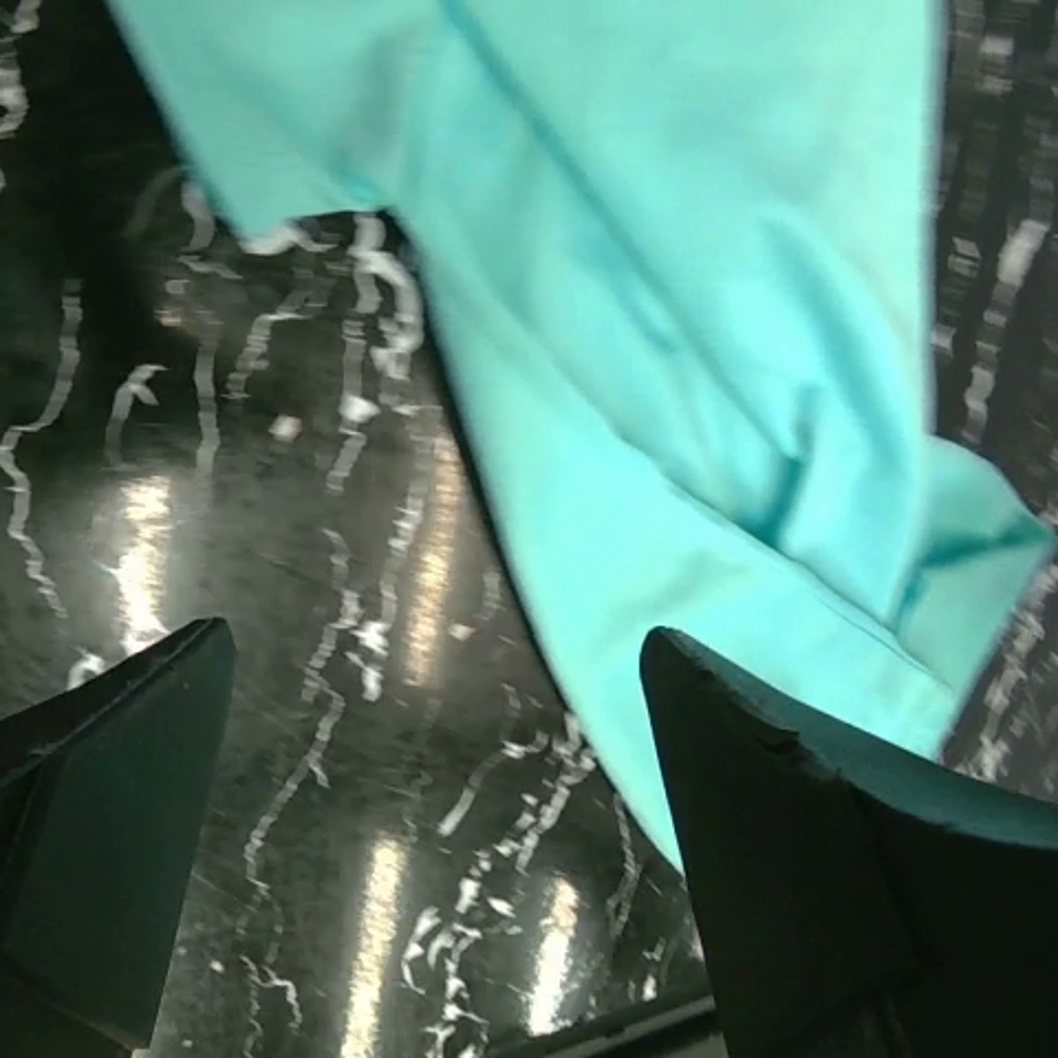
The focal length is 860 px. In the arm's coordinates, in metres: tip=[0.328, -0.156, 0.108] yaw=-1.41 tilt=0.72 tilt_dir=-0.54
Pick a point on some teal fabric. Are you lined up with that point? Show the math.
Teal fabric: pixel (662, 199)
Spot straight below the gripper: (259, 501)
Gap right in the image ≈ 0.113 m
Gap up in the image ≈ 0.078 m
Image right, in the arm's axes = (cos(yaw), sin(yaw)) = (cos(-1.41), sin(-1.41)) = (0.160, -0.987)
Image up, in the arm's axes = (-sin(yaw), cos(yaw)) = (0.987, 0.160)
Move = gap right * image right + gap up * image up = 0.113 * (0.160, -0.987) + 0.078 * (0.987, 0.160) = (0.095, -0.099) m
New position = tip + move = (0.328, -0.156) + (0.095, -0.099) = (0.423, -0.255) m
Length of the move = sqrt(0.095^2 + (-0.099)^2) = 0.137 m
Lined up (within 0.02 m)? 0.137 >= 0.02, so no
